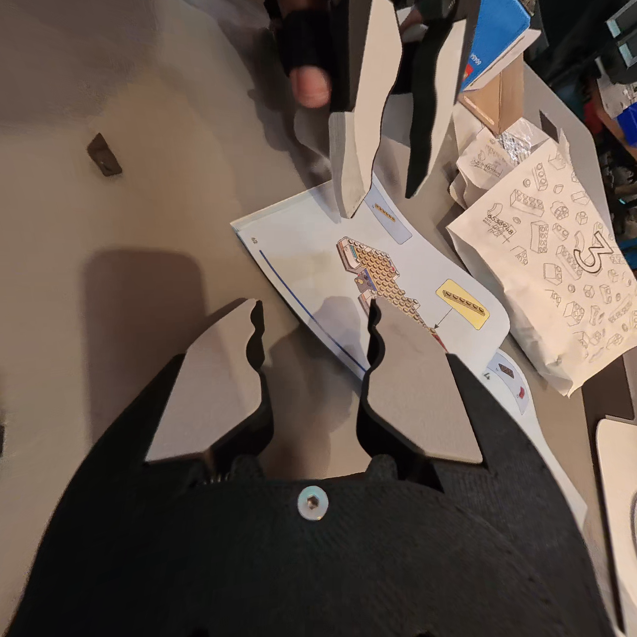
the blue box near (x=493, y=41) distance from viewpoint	25 cm
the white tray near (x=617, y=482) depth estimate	28 cm
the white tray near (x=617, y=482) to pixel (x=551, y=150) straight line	34 cm
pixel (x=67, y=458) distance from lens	10 cm
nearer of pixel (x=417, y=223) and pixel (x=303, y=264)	pixel (x=303, y=264)
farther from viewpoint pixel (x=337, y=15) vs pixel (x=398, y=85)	pixel (x=398, y=85)
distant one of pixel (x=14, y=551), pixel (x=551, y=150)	pixel (x=551, y=150)
